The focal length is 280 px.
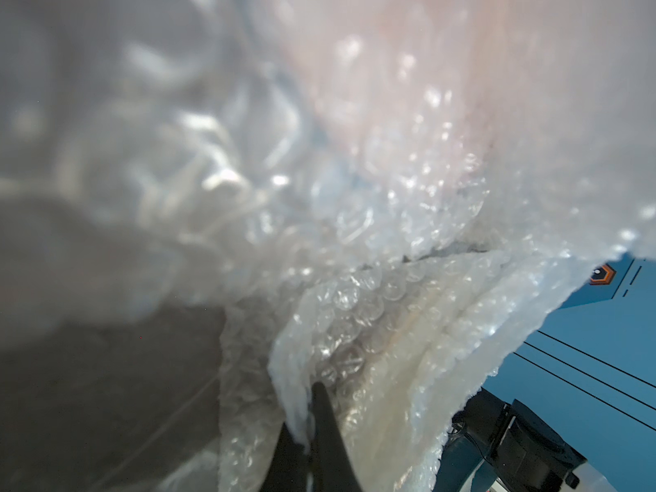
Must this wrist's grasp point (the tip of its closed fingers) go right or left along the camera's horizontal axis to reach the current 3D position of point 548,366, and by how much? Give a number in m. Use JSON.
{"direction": "right", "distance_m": 0.479}

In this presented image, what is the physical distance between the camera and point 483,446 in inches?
16.01

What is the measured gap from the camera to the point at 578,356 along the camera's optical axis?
0.59 meters

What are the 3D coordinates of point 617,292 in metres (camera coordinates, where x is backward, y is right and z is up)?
(-0.539, 0.526, -0.078)

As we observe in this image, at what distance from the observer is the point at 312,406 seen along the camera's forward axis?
0.08 meters

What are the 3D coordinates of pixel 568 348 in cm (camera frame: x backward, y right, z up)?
(-60.1, 49.1, -19.5)

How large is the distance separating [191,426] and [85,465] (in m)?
0.02

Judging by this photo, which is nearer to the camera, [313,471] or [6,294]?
[6,294]

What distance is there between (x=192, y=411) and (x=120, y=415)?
0.062ft

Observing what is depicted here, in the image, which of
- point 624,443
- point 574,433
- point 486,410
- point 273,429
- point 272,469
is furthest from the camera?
point 574,433

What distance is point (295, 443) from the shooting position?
6.7 cm

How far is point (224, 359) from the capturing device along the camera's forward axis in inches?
3.02

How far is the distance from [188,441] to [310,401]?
3.6 cm

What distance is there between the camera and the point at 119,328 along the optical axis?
0.05 m

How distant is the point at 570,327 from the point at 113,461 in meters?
0.76

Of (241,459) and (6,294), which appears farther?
(241,459)

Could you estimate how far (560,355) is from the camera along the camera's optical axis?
0.61m

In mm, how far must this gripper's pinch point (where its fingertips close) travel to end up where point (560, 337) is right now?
716

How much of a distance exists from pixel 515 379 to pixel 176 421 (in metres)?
0.81

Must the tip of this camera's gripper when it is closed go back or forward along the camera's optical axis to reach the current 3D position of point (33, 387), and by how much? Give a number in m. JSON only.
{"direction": "back", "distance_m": 0.050}

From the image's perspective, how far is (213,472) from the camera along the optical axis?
91 millimetres

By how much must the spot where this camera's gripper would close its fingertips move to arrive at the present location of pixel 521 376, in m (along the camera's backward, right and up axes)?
(-0.571, 0.448, -0.231)

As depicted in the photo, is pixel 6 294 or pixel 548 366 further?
pixel 548 366

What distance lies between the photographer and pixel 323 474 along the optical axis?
61 millimetres

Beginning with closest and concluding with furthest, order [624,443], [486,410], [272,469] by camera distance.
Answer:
[272,469] → [486,410] → [624,443]

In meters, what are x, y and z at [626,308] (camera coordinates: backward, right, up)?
(-0.536, 0.538, -0.105)
